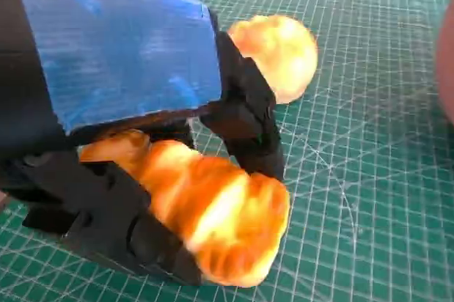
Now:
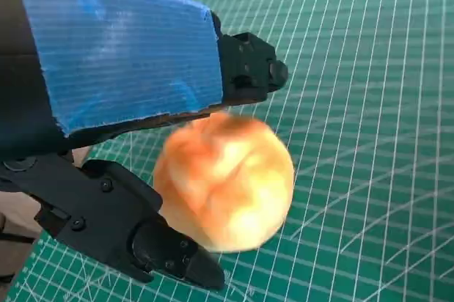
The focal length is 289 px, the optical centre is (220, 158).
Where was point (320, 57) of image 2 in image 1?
[316, 16]
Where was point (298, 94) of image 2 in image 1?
hidden
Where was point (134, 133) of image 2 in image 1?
hidden
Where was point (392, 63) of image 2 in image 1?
[361, 26]
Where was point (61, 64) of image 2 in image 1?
on the gripper
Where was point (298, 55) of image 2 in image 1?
[301, 13]
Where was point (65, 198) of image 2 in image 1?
on the gripper
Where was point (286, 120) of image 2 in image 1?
hidden
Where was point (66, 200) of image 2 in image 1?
on the gripper
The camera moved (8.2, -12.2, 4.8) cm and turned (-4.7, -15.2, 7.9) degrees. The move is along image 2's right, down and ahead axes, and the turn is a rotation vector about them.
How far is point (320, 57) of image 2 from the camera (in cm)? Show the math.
Same point in image 1: (316, 16)
Lens distortion: small
Without the rotation = (316, 16) rotated by (4.7, 15.2, -7.9) degrees = (392, -57)
Disparity in y = -57 − 57 = -114 px
Pixels from centre = -57 − 158 = -215 px
Depth = (focal length × move down − pixels from centre × move ahead) / disparity = (289 × (-12.2) − (-215) × 4.8) / (-114) = (-3525.8 − (-1032)) / (-114) = -2493.8 / (-114) = 21.9 cm
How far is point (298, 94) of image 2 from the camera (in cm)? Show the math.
Same point in image 1: hidden, so can't triangulate
Depth by eye ≈ 20.2 cm
